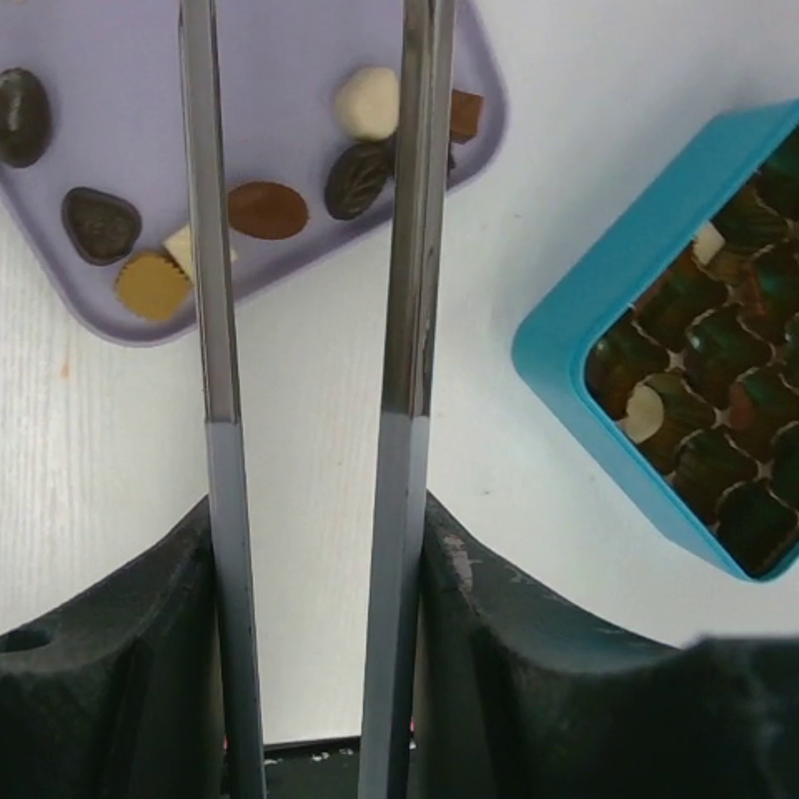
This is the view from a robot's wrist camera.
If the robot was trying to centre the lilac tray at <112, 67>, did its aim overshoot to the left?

no

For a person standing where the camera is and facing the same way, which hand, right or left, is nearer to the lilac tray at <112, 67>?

left

